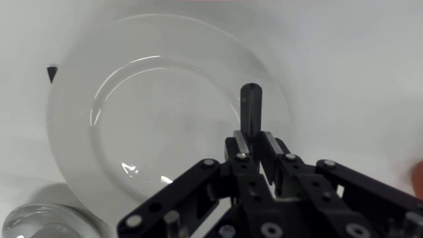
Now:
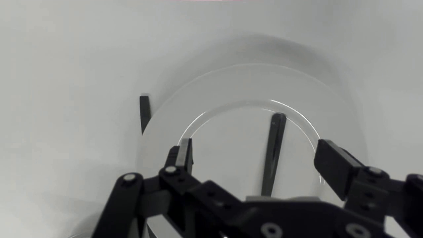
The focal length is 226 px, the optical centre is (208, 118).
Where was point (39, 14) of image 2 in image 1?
out of view
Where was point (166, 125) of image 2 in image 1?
[76, 96]
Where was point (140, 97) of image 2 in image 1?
[48, 68]
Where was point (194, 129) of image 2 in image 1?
[108, 97]
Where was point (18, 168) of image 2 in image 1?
out of view
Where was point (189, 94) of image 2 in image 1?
[91, 60]
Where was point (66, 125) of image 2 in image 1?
out of view
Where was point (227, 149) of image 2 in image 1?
[146, 116]
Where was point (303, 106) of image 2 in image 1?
[217, 61]
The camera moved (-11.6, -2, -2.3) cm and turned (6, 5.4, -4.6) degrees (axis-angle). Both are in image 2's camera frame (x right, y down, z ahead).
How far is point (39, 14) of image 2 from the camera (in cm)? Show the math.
Same point in image 1: out of view, so can't triangulate
Depth by eye ≈ 24.4 cm
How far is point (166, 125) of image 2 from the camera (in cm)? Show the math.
Same point in image 1: (76, 96)
Lens distortion: small
Corrected for the turn = (76, 96) rotated by (-6, -5.4, 4.6) degrees = (48, 107)
Shift in x = 48 - 166 = -118 px
Pixels from centre = 48 - 208 = -160 px
Depth = (focal length · move right - pixels from centre · move ahead) / shift = (226 · (-11.6) - (-160) · (-2.3)) / (-118) = (-2621.6 - 368) / (-118) = -2989.6 / (-118) = 25.3 cm
